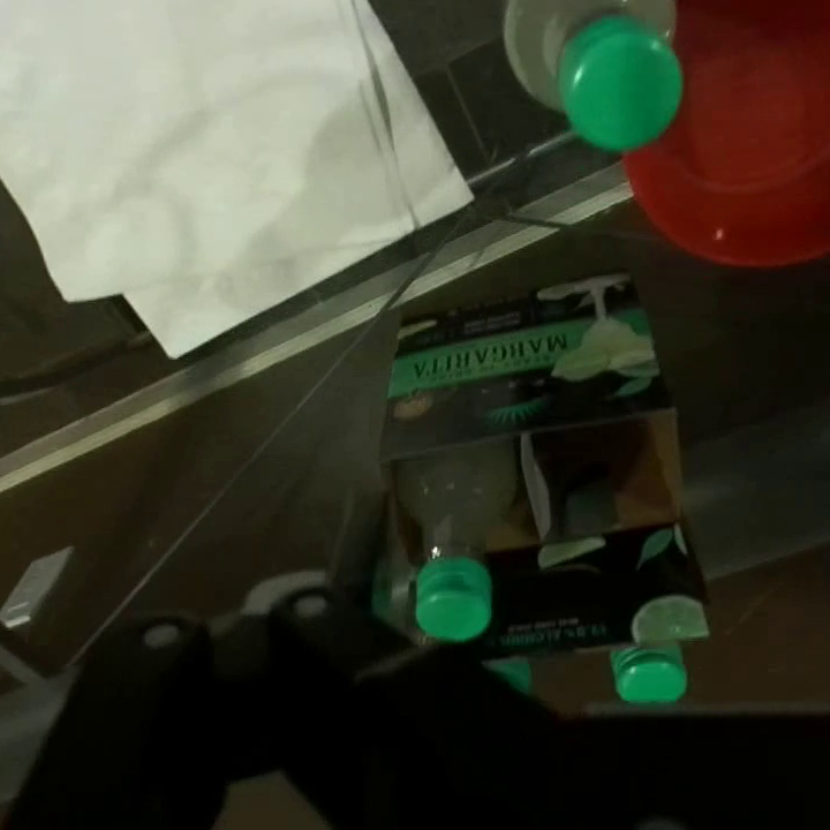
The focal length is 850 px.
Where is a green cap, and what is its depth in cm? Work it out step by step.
Pixel: (620, 84)
Endpoints: (565, 109), (674, 55)
Size in the image = √((674 − 565)² + (109 − 55)²) = 122 px
True size ≈ 2.4 cm
Depth = focal length × true size ÷ size in the image = 850 × 2.4 ÷ 122 = 16.7 cm
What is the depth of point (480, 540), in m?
0.312
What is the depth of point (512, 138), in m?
1.062
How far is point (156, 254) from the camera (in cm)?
37.1
